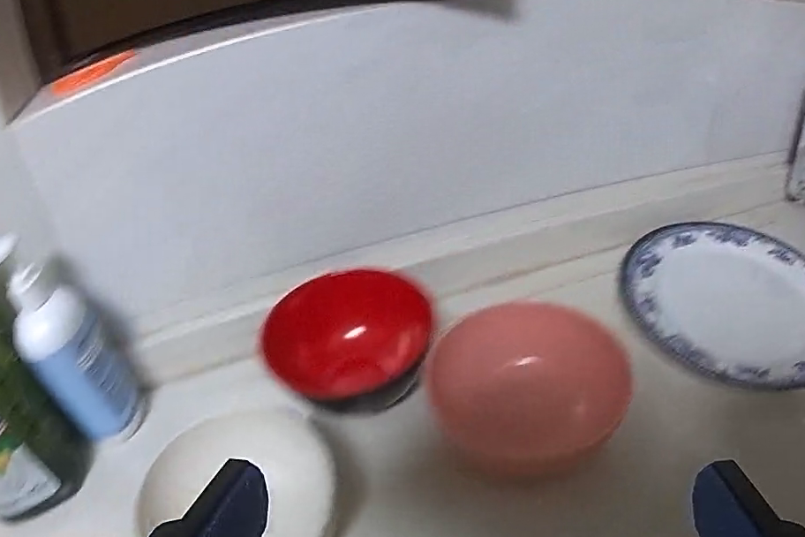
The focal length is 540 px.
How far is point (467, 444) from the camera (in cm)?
29.3
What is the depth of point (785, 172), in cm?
54.3
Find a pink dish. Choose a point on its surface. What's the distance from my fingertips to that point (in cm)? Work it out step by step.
Where the fingertips would meet: at (479, 454), depth ≈ 13.1 cm
Pink dish: at (528, 384), depth ≈ 36.7 cm
Forward = object depth - fingertip depth = 36.7 - 13.1 = 23.6 cm
Right of the fingertips ≈ 3.3 cm
Down from the fingertips ≈ 1.4 cm
Distance = √(forward² + right² + down²) = √(23.6² + 3.3² + 1.4²) = 23.9 cm
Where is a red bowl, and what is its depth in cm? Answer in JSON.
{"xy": [346, 336], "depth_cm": 39.6}
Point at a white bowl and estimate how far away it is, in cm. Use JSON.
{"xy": [282, 444], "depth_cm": 31.2}
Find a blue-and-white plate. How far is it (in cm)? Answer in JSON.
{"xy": [724, 297], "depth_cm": 44.9}
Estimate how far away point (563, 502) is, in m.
0.317
